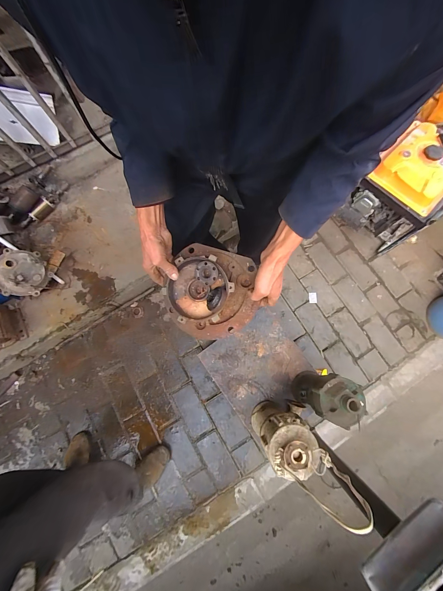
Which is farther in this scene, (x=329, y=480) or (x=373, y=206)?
(x=329, y=480)

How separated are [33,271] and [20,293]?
12.0cm

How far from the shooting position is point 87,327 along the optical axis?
130.2cm

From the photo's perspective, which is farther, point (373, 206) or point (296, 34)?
point (373, 206)

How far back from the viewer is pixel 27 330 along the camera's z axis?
1.183 meters

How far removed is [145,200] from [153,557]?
1536 mm

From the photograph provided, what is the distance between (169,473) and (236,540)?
545 mm

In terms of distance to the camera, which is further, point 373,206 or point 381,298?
point 381,298

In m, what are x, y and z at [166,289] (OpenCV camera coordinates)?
(-0.129, -0.013, 0.585)

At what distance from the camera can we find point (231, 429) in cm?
123.0

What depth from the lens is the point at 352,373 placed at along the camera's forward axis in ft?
4.203

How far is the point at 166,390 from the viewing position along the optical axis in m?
1.258

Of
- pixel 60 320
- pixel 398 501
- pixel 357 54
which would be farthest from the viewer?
pixel 398 501

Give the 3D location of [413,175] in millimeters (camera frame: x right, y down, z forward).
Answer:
(799, -502, 1043)

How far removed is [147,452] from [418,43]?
1461 millimetres

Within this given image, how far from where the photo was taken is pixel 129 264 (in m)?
1.234

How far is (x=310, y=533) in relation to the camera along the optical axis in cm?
129.3

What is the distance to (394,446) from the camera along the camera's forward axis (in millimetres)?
1434

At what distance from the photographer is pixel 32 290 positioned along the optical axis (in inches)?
42.43

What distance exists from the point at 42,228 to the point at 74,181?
300mm

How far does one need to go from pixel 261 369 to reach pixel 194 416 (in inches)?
16.46

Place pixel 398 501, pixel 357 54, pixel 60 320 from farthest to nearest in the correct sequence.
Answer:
1. pixel 398 501
2. pixel 60 320
3. pixel 357 54

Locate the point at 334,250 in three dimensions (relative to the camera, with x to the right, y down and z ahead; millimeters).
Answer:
(651, -257, 1443)
